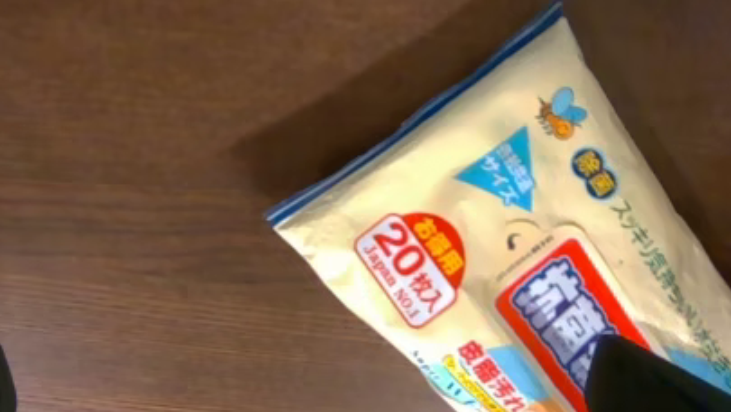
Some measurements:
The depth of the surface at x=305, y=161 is 236 mm.
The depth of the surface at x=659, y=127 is 252 mm.
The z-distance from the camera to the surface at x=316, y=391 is 250 mm.
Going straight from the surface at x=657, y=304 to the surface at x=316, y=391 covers 137 mm.
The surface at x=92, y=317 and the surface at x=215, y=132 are 92 mm apart.
